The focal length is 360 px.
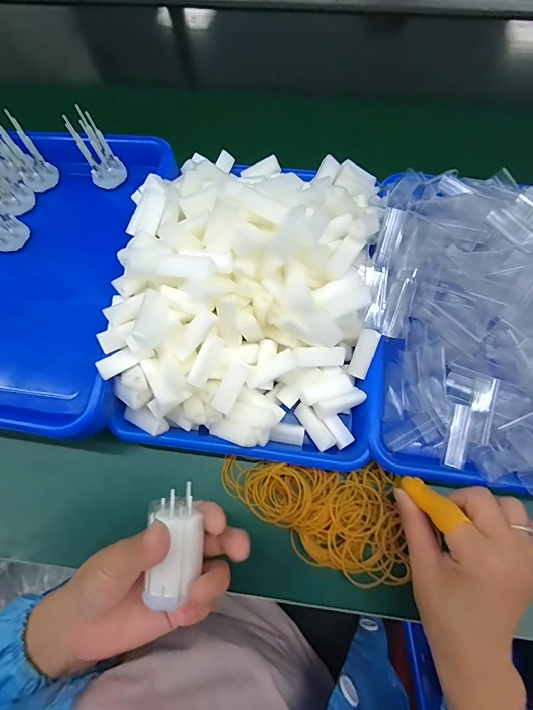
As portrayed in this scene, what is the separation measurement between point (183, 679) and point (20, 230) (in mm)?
441

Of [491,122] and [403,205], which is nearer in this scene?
[403,205]

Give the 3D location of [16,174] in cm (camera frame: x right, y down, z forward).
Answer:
(-29.5, -21.3, 42.5)

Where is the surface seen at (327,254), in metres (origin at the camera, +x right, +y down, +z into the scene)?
(0.053, -0.087, 0.313)

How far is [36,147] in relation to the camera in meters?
0.418

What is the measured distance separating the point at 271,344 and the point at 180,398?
0.095m

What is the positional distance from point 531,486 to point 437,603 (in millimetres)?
125

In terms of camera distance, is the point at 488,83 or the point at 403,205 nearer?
the point at 403,205

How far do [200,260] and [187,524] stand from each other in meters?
0.192

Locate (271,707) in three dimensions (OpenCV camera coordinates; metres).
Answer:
(0.004, 0.251, 0.256)

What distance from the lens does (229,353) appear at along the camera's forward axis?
12.44 inches

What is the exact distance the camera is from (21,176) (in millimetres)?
414

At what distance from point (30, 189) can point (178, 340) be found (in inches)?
11.29

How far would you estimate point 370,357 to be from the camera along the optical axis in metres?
0.330

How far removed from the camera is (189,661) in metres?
0.270

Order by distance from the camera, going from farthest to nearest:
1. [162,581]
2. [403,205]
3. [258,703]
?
[403,205]
[258,703]
[162,581]

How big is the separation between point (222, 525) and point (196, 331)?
0.493 feet

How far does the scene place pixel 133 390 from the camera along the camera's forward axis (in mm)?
289

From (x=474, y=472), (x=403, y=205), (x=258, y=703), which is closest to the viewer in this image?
(x=258, y=703)

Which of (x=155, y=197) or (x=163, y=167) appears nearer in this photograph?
(x=155, y=197)

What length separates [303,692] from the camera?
0.299 meters

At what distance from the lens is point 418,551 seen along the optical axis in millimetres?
266

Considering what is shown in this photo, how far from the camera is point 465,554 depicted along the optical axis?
0.235 meters
